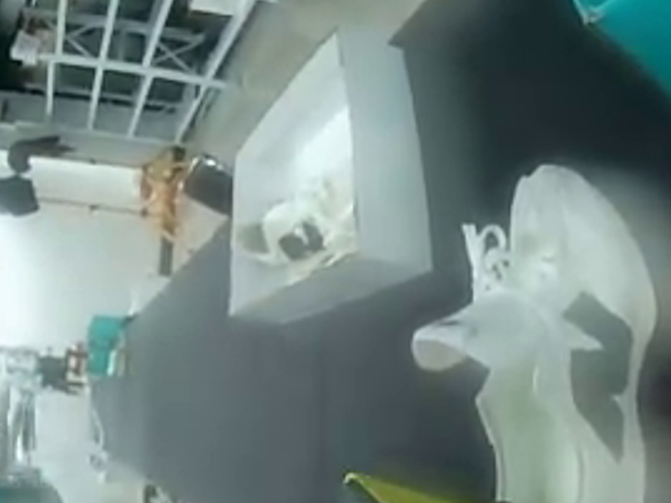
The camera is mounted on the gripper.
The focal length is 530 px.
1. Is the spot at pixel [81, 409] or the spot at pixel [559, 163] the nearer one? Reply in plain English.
The spot at pixel [559, 163] is nearer.
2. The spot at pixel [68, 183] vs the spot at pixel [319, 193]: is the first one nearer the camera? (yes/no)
No
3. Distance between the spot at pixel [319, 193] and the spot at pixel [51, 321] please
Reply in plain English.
Somewhere around 4.17 m.
